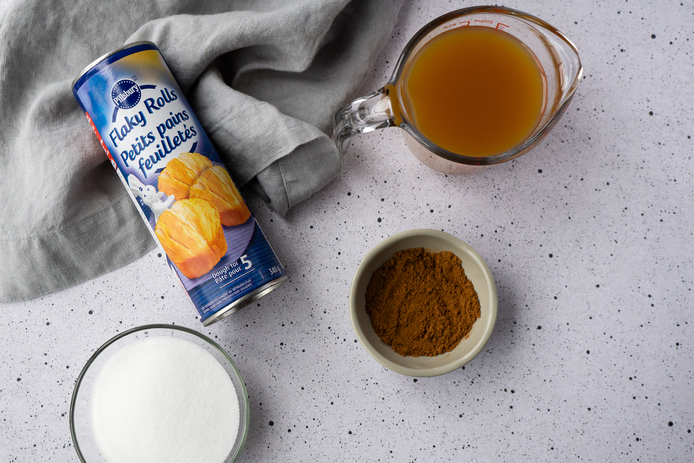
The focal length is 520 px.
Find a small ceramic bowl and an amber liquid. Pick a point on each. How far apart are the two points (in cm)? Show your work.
Small ceramic bowl: at (471, 272), depth ≈ 35.6 cm
Amber liquid: at (473, 91), depth ≈ 32.9 cm
Offset in the image plane ≈ 11.7 cm
Depth offset = 35.6 - 32.9 = 2.7 cm
Total distance = sqrt(offset in the image plane^2 + depth offset^2) = sqrt(11.7^2 + 2.7^2) = 12.0 cm
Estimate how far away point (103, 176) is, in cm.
37.6
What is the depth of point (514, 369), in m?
0.376
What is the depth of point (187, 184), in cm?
32.0
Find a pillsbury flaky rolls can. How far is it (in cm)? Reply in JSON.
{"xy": [176, 179], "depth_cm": 31.8}
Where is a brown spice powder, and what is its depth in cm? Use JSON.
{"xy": [421, 302], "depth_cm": 35.1}
